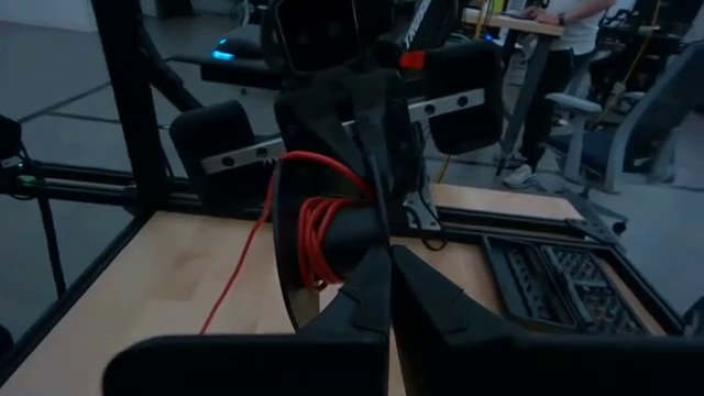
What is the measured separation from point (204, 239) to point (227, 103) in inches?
13.98

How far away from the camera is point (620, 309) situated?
1.505 ft

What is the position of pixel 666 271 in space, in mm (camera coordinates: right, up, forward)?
(1644, -380, 1873)

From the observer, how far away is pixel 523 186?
235.0 cm

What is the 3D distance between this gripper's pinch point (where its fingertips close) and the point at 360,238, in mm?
21

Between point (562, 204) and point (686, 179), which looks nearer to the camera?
point (562, 204)

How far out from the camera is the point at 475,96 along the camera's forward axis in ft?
0.693

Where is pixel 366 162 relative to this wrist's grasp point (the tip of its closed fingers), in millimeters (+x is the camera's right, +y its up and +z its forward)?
(-6, 34, 38)

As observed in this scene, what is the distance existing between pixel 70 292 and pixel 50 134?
252.6cm

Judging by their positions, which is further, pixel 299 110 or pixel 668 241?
pixel 668 241

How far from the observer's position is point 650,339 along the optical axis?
3.5 centimetres

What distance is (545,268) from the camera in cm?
51.1

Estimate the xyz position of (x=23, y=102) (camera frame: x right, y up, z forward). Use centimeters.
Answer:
(-238.2, 69.2, 253.9)

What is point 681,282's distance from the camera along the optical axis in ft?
5.964

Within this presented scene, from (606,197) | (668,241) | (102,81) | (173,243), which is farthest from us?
(102,81)

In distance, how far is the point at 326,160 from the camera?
14.4cm

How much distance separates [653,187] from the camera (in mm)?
2754

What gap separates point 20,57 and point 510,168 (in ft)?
14.712

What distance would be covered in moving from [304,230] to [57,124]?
3054 mm

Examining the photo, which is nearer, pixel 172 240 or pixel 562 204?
pixel 172 240

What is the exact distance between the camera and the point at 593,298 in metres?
0.468

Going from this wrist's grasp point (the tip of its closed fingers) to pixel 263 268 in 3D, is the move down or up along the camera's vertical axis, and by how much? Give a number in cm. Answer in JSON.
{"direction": "down", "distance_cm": 7.3}

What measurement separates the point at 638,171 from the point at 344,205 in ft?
6.840

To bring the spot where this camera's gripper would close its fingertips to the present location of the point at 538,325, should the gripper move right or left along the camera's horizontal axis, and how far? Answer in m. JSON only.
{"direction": "right", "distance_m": 0.210}

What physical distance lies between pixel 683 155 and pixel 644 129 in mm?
2588

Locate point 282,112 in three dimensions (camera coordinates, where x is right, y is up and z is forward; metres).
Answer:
(-0.038, 0.045, 0.186)

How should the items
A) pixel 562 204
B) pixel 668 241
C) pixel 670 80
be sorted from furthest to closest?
pixel 668 241, pixel 670 80, pixel 562 204
